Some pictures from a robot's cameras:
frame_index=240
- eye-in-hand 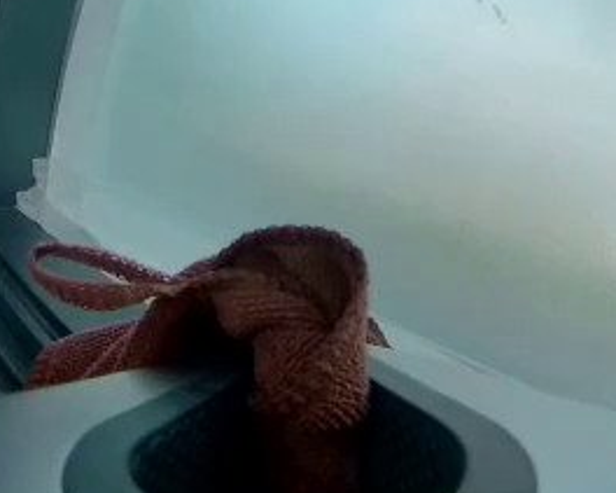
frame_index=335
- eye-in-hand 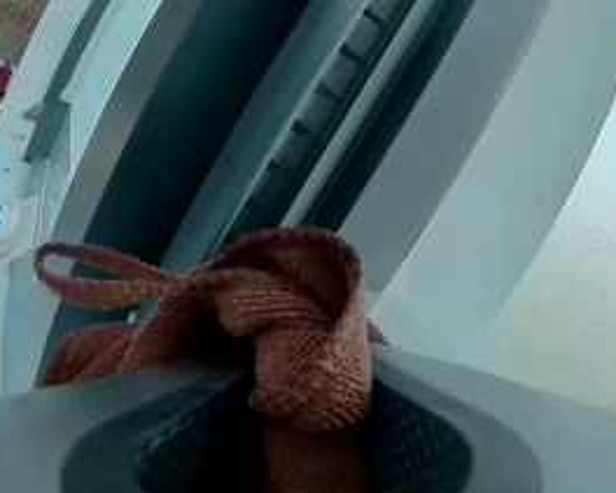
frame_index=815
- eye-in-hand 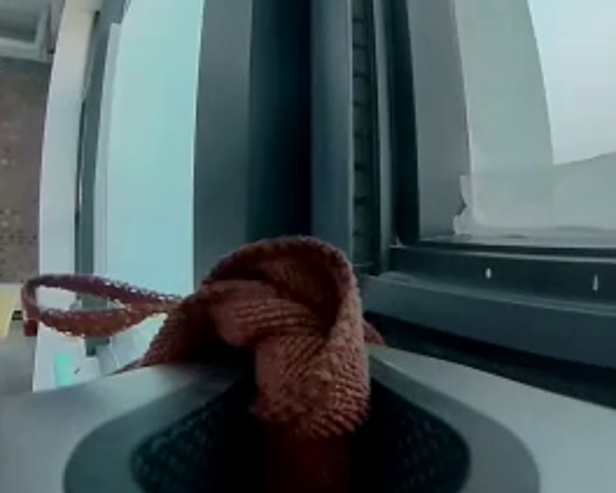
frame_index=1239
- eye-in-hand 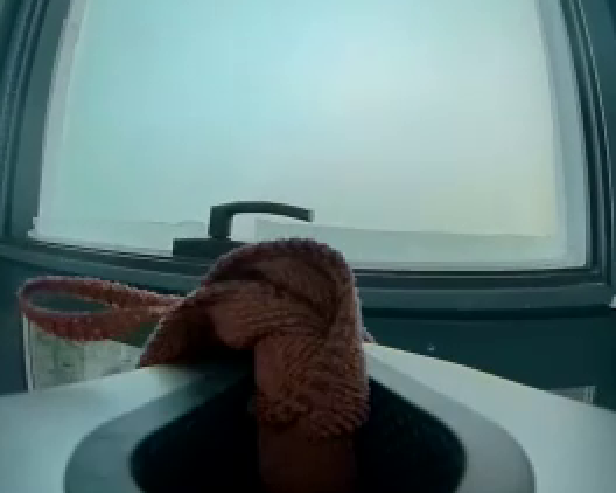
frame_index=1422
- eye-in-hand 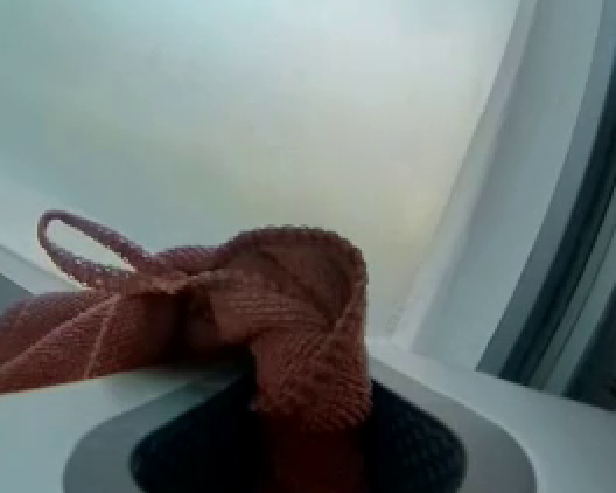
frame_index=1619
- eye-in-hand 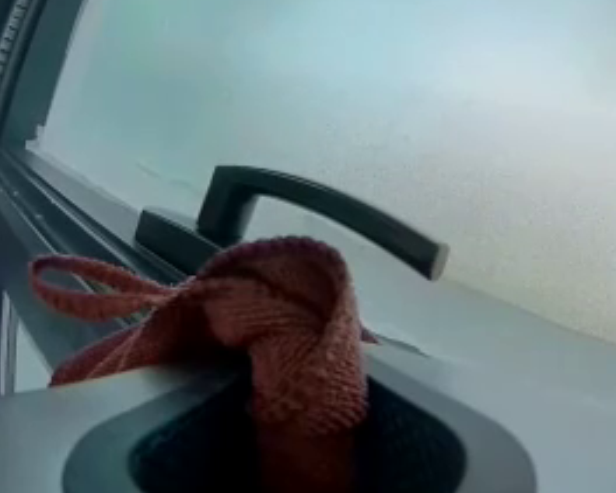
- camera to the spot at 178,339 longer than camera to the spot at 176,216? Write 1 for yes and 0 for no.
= 0
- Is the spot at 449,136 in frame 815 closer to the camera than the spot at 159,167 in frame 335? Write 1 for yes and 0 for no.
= 0
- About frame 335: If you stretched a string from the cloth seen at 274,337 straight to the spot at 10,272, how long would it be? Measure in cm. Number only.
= 121.7
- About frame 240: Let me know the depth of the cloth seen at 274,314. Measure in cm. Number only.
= 9.1
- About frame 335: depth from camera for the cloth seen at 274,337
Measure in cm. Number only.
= 9.0
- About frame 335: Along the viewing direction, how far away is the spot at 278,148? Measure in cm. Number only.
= 10.9
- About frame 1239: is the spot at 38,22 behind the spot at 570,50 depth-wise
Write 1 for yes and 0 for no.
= 1
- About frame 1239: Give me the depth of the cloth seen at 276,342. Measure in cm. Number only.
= 8.3
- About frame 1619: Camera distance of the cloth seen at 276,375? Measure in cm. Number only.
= 8.0
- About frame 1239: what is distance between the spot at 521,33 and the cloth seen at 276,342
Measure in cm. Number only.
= 44.5
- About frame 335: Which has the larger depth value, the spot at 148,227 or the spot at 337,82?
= spot at 148,227
